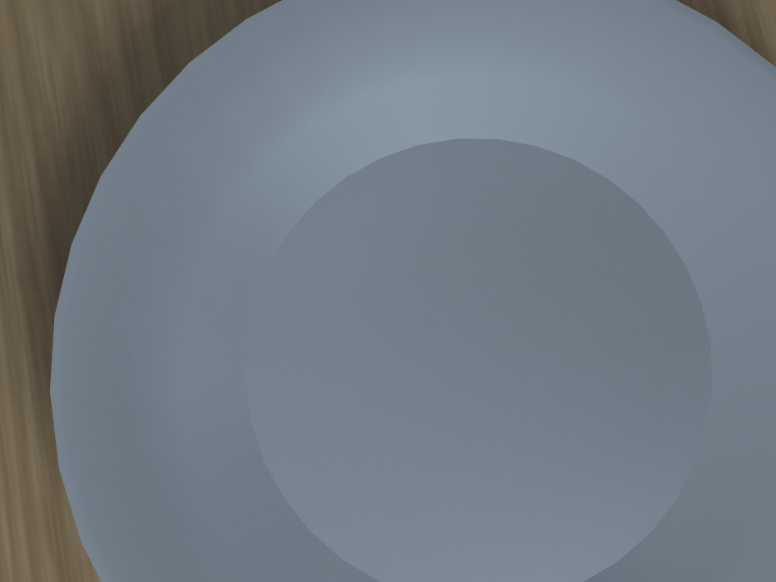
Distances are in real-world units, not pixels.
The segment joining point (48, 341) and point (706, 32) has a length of 21.0 cm.
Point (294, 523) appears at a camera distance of 29.0 cm.
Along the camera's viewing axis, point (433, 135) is 30.8 cm out.
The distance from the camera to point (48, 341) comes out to 30.3 cm.
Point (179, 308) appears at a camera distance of 29.3 cm.
